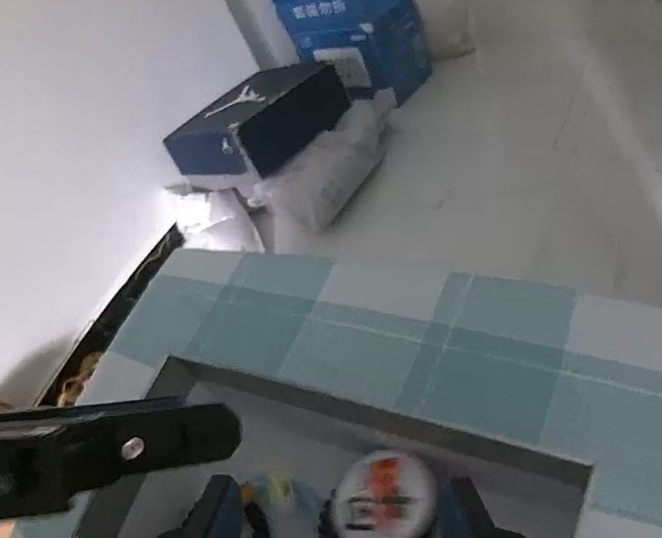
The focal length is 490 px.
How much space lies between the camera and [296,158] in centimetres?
99.8

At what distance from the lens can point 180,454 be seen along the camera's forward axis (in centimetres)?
12.6

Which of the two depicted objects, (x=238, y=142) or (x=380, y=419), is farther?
(x=238, y=142)

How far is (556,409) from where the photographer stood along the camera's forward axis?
0.191m

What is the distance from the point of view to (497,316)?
9.21 inches

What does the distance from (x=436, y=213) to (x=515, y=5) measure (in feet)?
4.280

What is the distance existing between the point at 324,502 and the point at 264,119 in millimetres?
846

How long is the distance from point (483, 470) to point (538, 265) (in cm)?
69.7

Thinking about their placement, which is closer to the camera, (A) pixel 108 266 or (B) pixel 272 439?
(B) pixel 272 439

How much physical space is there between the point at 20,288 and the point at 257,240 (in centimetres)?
51.1

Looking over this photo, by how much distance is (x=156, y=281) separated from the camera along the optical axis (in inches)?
14.05

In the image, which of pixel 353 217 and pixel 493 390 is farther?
pixel 353 217

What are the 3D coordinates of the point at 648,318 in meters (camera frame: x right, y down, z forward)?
(0.155, 0.018, 0.201)

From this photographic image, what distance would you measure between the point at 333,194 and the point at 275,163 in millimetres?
134

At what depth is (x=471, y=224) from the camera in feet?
2.943

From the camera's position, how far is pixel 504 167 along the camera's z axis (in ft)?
3.224

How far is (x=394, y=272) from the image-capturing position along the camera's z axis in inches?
10.89

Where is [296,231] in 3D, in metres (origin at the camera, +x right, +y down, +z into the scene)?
(-0.073, -0.080, 1.038)

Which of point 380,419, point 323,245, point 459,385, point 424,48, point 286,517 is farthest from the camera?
point 424,48

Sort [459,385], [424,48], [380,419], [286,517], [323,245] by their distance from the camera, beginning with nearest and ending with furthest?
[380,419], [286,517], [459,385], [323,245], [424,48]

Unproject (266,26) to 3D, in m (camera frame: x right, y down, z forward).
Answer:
(-0.178, -0.685, 1.231)

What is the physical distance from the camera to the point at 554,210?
0.858m

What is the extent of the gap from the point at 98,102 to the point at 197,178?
291mm
